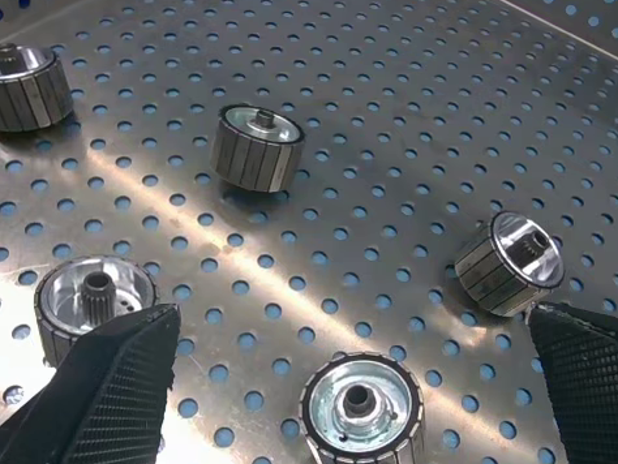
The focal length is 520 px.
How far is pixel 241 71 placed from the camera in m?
0.282

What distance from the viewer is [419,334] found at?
20.8cm

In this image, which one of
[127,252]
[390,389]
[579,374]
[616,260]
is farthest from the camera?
[616,260]

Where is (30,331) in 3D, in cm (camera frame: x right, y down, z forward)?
(-10.0, 3.6, 17.9)

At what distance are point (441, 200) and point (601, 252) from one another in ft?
0.270

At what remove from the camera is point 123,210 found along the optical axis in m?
0.217

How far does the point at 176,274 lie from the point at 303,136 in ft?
0.259

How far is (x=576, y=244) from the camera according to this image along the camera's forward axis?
0.831 ft

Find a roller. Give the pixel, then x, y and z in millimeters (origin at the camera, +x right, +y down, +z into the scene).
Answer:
(361,422), at (16, 57, 151)

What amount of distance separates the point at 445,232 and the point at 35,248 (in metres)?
0.176

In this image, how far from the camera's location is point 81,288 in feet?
0.543

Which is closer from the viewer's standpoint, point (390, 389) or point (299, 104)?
point (390, 389)

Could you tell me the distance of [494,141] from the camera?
287mm

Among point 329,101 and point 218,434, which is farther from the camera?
point 329,101

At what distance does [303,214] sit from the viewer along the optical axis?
0.764 feet

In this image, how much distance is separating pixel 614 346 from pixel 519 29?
13.18 inches

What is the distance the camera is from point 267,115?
219 millimetres

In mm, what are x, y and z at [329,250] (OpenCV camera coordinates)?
(9, 8, 224)
